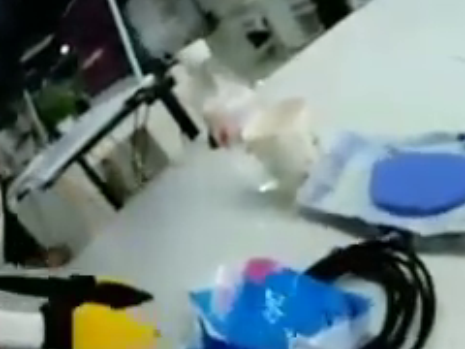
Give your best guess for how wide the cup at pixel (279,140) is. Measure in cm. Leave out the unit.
5.9
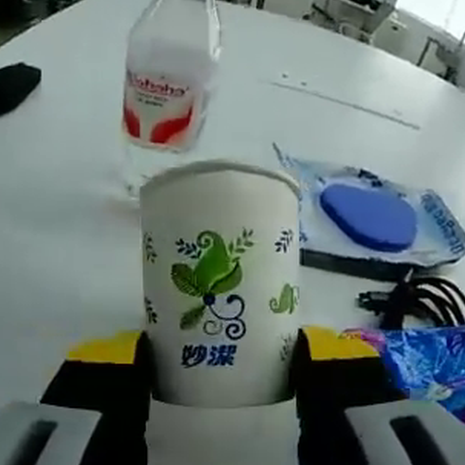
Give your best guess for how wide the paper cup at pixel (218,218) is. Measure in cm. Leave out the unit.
5.1
